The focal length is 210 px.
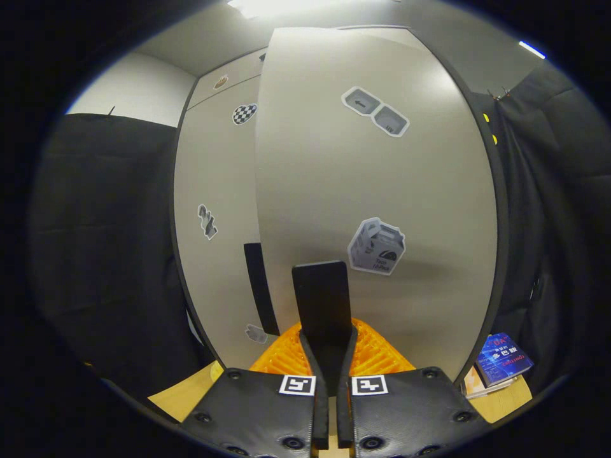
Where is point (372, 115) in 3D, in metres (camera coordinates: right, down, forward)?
(0.067, -0.140, 0.179)

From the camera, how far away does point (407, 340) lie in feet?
0.628

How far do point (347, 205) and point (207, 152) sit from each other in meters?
0.269

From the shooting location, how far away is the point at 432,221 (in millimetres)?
175

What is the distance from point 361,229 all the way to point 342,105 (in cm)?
16.0

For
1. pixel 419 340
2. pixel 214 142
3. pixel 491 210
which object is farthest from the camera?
pixel 214 142

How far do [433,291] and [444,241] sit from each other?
6.4 centimetres

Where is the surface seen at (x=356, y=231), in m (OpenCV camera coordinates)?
(0.050, 0.003, 0.197)

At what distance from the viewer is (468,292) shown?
0.548 ft

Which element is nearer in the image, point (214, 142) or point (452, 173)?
point (452, 173)

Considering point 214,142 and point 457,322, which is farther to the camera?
point 214,142

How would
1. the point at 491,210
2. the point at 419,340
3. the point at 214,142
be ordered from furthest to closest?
1. the point at 214,142
2. the point at 419,340
3. the point at 491,210

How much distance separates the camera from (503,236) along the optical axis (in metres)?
0.148

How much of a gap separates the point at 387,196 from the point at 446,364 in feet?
0.950

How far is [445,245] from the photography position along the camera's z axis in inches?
6.81

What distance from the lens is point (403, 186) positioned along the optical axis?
0.592ft

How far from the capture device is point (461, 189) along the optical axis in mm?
162

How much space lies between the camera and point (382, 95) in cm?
17.3

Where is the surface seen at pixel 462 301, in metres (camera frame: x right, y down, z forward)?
(0.178, 0.096, 0.170)

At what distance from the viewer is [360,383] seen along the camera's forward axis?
5.7 cm

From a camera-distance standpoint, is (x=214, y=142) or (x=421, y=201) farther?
(x=214, y=142)

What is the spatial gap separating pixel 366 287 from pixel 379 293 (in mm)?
17

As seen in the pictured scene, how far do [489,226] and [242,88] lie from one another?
0.446 m
